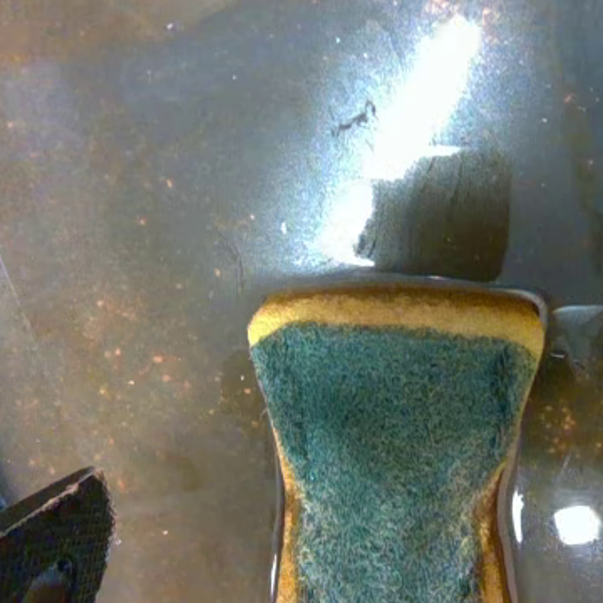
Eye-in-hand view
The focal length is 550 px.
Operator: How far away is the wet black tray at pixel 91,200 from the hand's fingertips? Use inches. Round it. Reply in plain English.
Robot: Distance from the claw tips to the wet black tray at pixel 91,200 is estimated at 4 inches.
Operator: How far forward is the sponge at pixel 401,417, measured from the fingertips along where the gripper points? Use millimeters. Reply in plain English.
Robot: Measured along the approach axis, the fingertips are short of the sponge at pixel 401,417 by 14 millimeters.
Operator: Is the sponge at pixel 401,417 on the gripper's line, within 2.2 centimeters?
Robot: yes
